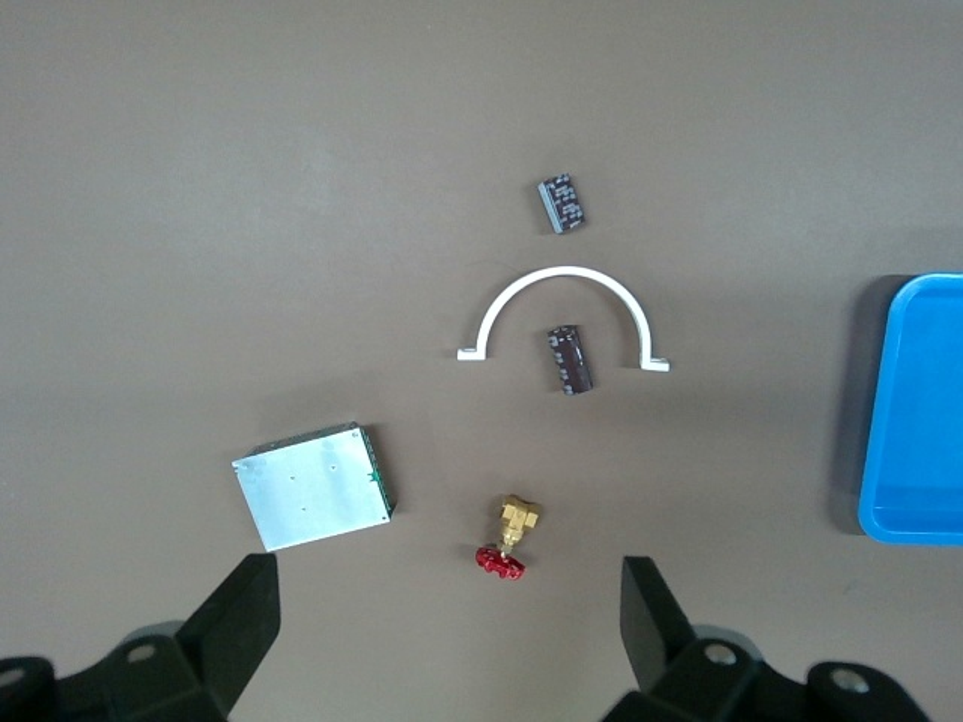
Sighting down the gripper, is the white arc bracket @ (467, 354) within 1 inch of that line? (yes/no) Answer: No.
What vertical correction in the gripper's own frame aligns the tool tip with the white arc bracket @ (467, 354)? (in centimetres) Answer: Up: 4.1 centimetres.
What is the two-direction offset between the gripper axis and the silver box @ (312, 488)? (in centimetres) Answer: Left: 15.8 centimetres and down: 8.8 centimetres.
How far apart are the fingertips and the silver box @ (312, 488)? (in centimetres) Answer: About 42.8 centimetres.
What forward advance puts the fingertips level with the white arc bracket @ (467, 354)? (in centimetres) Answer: About 38.4 centimetres.
